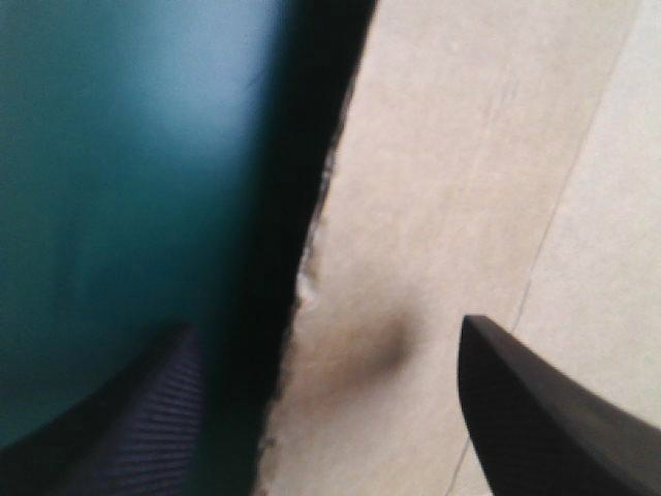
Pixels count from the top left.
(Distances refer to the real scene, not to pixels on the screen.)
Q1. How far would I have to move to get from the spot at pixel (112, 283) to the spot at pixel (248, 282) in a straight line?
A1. 3.1 centimeters

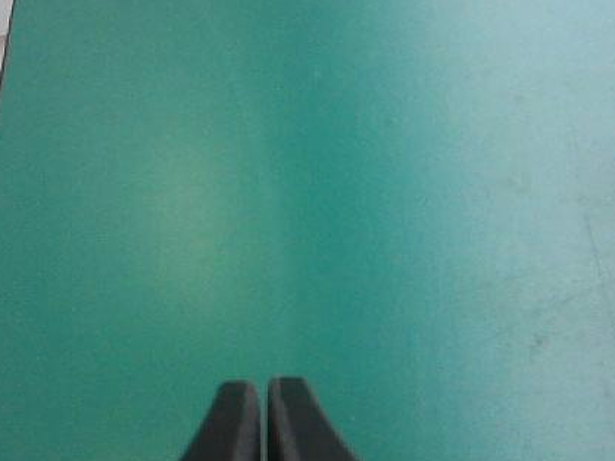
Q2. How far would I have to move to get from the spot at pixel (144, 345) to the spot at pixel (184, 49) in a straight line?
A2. 19.0 centimeters

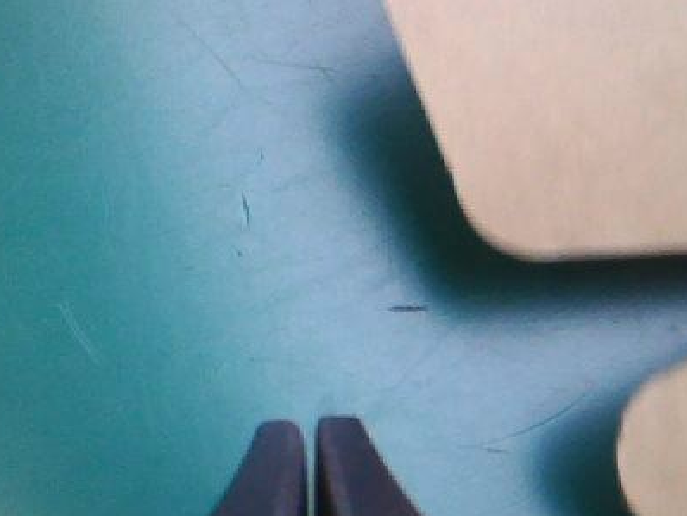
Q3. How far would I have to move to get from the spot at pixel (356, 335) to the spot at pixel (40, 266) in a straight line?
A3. 8.4 centimeters

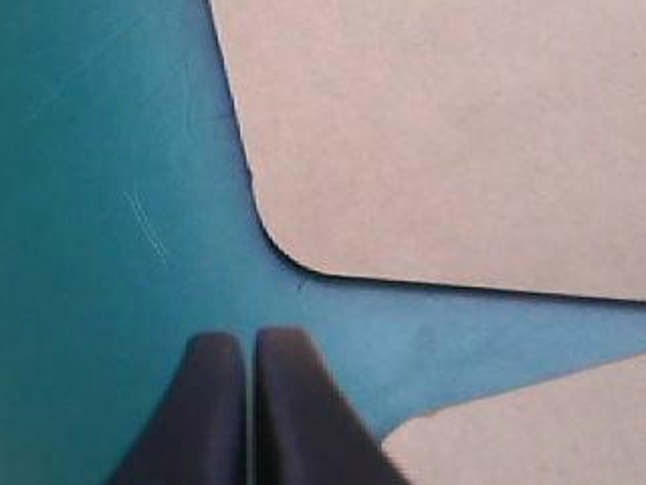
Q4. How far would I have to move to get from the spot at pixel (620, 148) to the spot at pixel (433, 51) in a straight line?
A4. 4.7 centimeters

